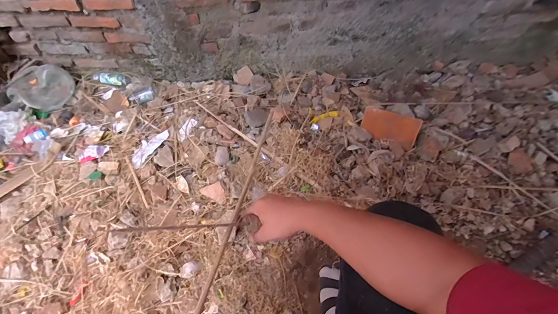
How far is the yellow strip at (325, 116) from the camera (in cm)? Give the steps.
Edge pixels: (309, 122), (338, 112)
True size ≈ 12.8 cm
Size in pixels = √((338 − 309)² + (122 − 112)²) = 31 px
Focal length ≈ 270 px
Depth = focal length × true size ÷ size in pixels = 270 × 12.8 ÷ 31 = 111.5 cm
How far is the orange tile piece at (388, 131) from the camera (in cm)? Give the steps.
Edge pixels: (362, 117), (417, 135)
True size ≈ 21.5 cm
Size in pixels = √((417 − 362)² + (135 − 117)²) = 58 px
Depth = focal length × true size ÷ size in pixels = 270 × 21.5 ÷ 58 = 100.1 cm
